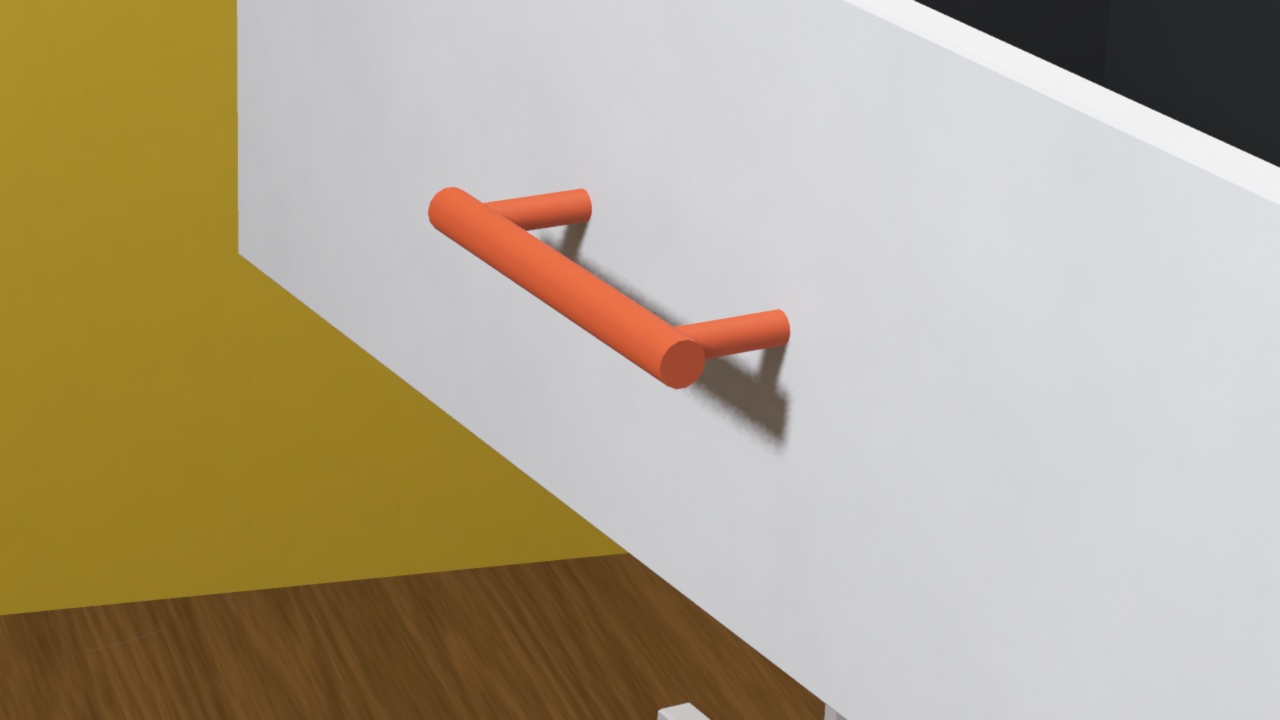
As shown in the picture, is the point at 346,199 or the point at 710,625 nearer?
the point at 346,199

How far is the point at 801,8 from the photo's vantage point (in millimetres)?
739

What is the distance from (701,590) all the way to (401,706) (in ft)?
2.334

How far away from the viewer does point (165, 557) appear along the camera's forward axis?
5.223ft

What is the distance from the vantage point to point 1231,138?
43.14 inches

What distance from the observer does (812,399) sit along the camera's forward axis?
0.758 meters

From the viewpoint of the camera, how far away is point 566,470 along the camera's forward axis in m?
0.864

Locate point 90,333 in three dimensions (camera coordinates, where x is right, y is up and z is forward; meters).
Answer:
(-0.236, 0.011, 1.543)

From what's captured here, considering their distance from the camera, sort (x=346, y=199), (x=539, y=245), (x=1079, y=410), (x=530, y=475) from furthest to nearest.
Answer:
(x=346, y=199)
(x=530, y=475)
(x=539, y=245)
(x=1079, y=410)

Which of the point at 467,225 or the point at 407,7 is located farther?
the point at 407,7

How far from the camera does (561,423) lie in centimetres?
86.2

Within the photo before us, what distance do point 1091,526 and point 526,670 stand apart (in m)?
0.885

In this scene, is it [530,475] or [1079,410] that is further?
[530,475]

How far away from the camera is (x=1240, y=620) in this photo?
2.102 feet

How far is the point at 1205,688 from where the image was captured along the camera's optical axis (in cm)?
65.3

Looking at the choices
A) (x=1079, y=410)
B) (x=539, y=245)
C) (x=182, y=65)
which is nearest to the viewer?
(x=1079, y=410)

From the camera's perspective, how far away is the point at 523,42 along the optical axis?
849mm

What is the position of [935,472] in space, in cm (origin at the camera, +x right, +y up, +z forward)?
(5.9, -2.3, 72.1)

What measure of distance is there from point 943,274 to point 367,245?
27.2cm

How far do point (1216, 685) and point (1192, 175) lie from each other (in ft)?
0.305

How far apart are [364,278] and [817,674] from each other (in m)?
0.226

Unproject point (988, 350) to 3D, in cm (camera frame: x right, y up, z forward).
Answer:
(6.8, 0.2, 69.8)

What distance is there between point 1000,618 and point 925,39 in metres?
0.115
